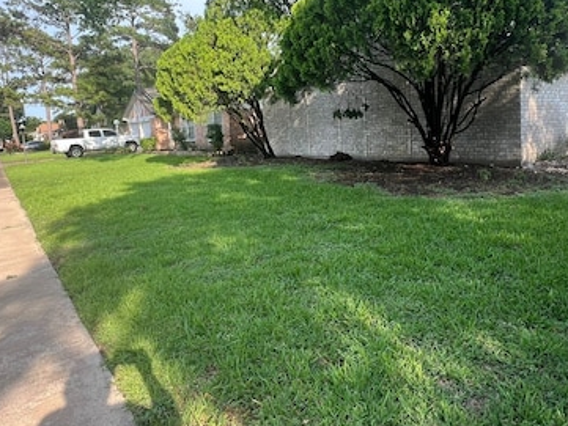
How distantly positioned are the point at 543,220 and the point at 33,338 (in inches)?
188

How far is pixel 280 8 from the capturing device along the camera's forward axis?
12487 millimetres

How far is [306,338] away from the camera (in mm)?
2698

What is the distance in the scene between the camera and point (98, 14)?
42.2 ft

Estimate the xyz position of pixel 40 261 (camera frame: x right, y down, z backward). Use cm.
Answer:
(-271, 51, -509)

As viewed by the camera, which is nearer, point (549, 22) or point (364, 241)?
point (364, 241)

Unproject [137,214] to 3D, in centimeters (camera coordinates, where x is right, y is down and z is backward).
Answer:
(-217, -1, -667)

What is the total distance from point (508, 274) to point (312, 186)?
4.81 metres

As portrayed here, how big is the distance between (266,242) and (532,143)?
7506 millimetres

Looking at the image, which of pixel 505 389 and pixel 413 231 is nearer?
pixel 505 389

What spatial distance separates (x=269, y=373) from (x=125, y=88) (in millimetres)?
32649

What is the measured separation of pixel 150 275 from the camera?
4.00 metres

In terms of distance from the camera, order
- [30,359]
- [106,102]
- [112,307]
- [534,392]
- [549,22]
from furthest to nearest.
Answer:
[106,102] > [549,22] > [112,307] > [30,359] > [534,392]

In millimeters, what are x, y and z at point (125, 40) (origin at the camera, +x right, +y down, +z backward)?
(-10312, -11285, -27616)

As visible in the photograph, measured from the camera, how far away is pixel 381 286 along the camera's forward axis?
3309mm

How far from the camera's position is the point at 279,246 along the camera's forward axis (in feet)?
14.8

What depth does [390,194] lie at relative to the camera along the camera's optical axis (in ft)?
22.4

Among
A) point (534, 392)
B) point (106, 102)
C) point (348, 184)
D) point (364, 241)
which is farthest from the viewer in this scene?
point (106, 102)

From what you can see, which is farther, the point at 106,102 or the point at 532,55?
the point at 106,102

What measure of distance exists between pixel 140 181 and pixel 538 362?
9.58 m

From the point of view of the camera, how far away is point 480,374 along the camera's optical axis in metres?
2.23

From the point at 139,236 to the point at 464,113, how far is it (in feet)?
24.6

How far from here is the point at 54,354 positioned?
298 cm
